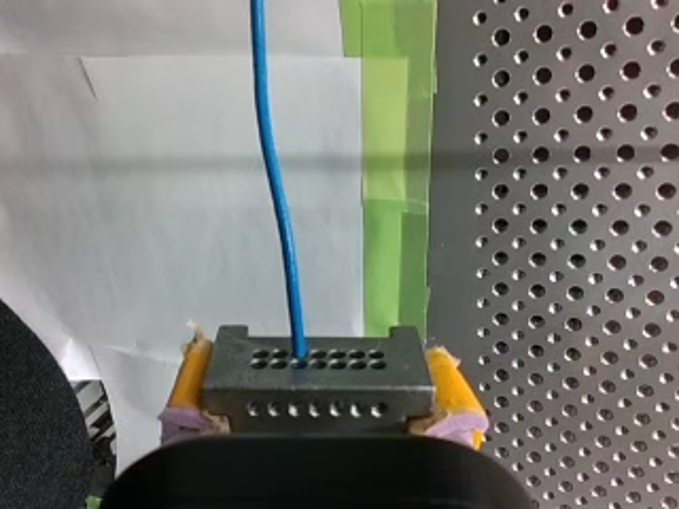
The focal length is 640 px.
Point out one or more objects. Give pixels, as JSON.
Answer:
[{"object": "grey connector", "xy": [315, 359]}, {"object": "blue cable", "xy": [276, 181]}]

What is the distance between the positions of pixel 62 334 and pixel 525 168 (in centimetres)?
42.5

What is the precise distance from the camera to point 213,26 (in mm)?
380

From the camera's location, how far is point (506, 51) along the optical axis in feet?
1.085

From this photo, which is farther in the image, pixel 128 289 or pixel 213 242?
pixel 128 289

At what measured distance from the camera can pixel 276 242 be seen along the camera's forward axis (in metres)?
0.431

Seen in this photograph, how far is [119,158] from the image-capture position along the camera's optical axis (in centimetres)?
44.6

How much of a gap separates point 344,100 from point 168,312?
0.777 ft

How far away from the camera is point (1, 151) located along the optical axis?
18.97 inches

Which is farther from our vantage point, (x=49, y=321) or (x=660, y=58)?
(x=49, y=321)

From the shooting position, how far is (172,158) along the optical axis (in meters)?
0.431

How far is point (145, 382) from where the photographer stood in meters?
0.556

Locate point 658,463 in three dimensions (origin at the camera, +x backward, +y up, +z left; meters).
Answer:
(-0.397, -0.128, -0.194)

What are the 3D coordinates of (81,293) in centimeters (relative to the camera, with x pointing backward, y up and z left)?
(-53.0, -3.3, 21.8)

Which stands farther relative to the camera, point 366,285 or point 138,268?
point 138,268

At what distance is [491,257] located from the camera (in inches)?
14.81

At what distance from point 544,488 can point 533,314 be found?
13.0 cm

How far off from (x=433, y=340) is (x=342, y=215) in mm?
100
